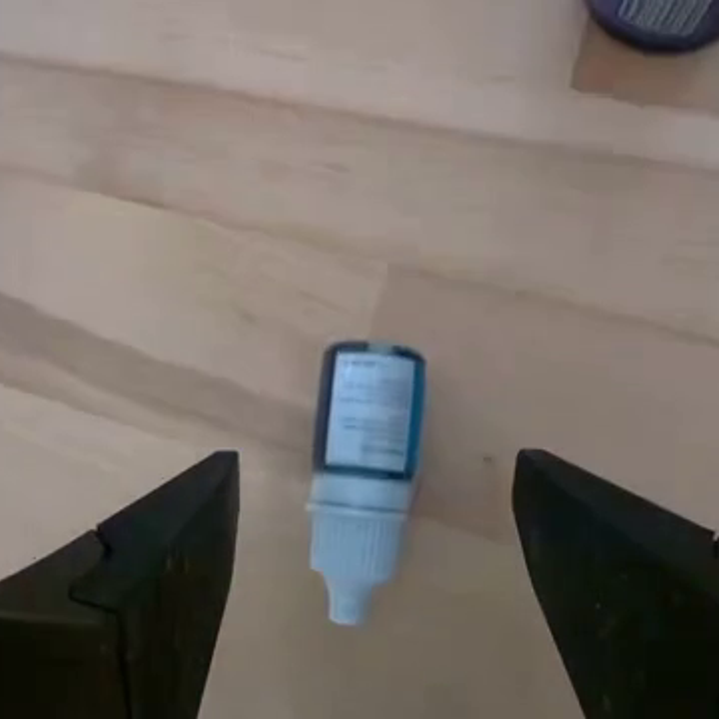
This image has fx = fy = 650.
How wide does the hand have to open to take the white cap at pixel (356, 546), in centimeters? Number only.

1.4

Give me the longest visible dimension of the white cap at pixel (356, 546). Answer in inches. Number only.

0.8

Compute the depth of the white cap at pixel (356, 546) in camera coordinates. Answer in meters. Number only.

0.111

